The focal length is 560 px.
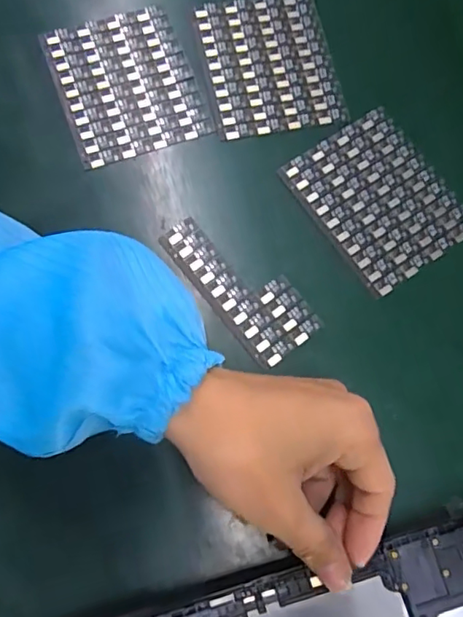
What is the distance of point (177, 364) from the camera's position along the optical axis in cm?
22.9

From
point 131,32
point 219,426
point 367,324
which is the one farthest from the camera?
point 131,32

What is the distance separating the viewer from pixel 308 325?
0.319 m

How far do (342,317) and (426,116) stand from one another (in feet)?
1.664

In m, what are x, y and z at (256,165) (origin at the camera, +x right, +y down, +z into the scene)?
(0.015, -0.088, 0.345)

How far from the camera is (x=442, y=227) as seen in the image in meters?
0.342

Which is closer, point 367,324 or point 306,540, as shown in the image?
point 306,540

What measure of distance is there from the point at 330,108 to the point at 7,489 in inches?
11.69

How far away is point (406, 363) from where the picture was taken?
12.80 inches

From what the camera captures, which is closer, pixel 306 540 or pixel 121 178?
pixel 306 540

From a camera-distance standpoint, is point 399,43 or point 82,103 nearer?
point 82,103

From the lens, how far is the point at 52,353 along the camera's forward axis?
0.692ft

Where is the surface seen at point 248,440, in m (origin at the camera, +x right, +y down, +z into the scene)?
(0.007, 0.053, 0.222)

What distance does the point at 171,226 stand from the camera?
32.9cm

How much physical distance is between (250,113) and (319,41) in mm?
75

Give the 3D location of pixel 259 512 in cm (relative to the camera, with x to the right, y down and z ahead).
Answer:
(1.2, 8.5, 22.7)

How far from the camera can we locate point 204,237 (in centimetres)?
32.9

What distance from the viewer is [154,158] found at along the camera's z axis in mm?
341

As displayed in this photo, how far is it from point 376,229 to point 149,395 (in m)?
0.189

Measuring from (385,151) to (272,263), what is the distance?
104 mm

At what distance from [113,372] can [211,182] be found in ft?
0.549

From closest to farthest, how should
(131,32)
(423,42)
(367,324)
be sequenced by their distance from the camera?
(367,324)
(131,32)
(423,42)

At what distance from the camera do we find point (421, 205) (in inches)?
13.62
